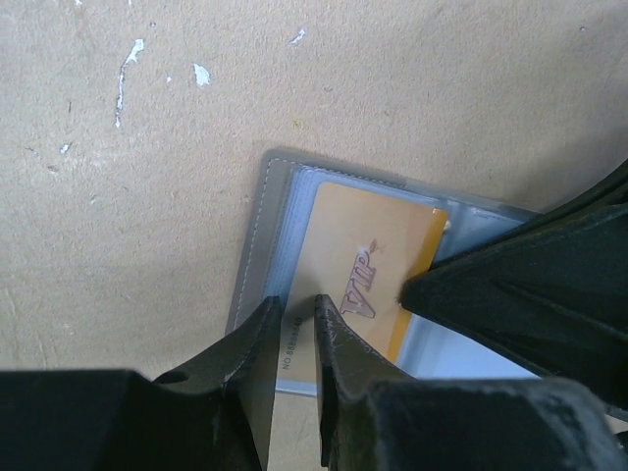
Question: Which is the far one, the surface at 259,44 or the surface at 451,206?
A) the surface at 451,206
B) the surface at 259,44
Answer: A) the surface at 451,206

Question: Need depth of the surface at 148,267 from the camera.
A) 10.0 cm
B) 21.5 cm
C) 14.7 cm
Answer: C) 14.7 cm

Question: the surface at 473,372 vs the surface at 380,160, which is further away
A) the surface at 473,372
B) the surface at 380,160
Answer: A) the surface at 473,372

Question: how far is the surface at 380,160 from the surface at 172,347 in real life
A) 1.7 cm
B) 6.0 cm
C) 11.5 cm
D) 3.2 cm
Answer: C) 11.5 cm

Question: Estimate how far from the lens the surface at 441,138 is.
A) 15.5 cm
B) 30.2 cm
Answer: A) 15.5 cm

